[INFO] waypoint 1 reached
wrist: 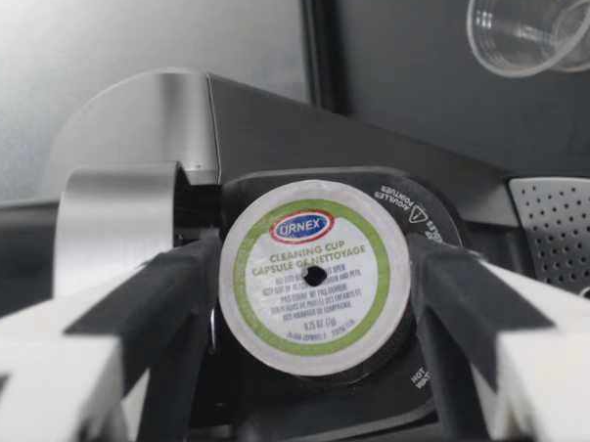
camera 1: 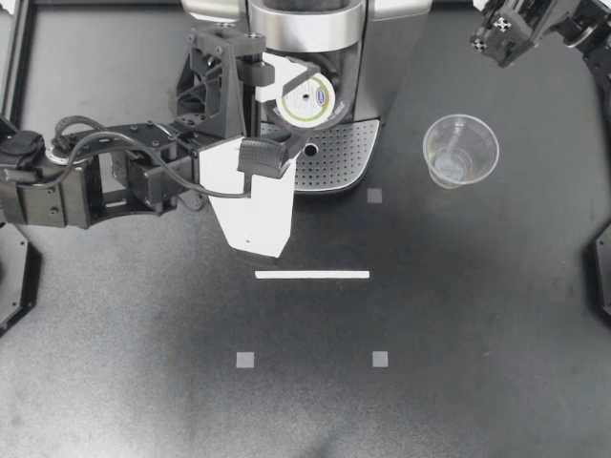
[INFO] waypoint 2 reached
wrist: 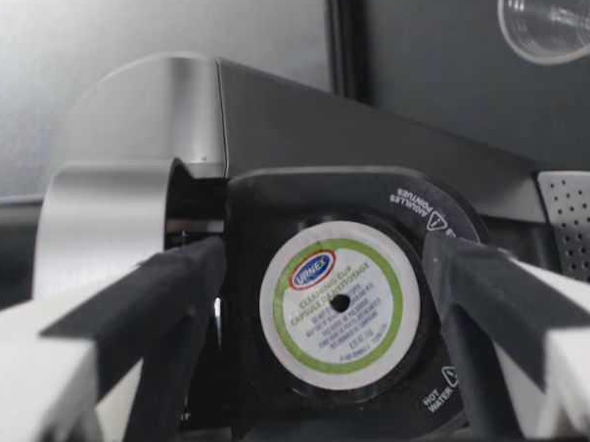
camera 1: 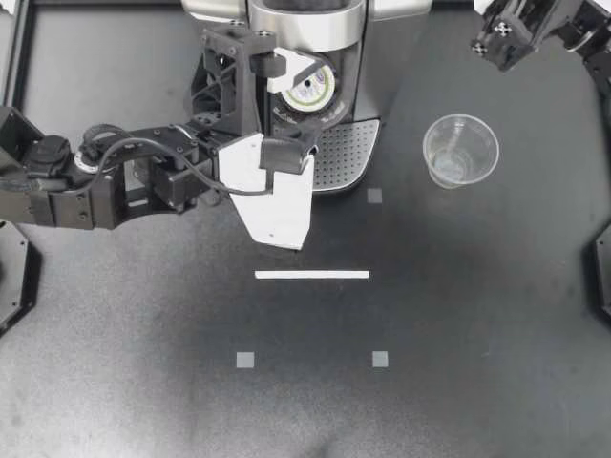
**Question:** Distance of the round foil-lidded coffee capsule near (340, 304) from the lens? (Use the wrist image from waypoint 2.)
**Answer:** Roughly 18.8 cm.

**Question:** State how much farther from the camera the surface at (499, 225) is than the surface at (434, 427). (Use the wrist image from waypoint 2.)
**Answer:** Around 19.0 cm deeper.

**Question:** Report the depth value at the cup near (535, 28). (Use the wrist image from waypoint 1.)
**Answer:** It's about 43.4 cm away.

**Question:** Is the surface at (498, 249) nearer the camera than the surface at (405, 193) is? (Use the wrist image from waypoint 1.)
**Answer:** no

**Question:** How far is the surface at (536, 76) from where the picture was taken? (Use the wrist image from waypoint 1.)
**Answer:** The camera is 44.8 cm from the surface at (536, 76).

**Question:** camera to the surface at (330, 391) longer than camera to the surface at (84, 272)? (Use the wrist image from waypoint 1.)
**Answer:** yes

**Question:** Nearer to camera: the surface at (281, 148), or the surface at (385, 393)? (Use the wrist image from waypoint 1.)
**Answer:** The surface at (385, 393), I think.

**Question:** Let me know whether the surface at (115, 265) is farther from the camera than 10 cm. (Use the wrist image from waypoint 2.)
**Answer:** yes

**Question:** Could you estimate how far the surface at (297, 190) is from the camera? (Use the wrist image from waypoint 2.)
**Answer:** 20.3 cm or so.

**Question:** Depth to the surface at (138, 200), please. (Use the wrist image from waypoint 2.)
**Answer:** 17.2 cm or so.

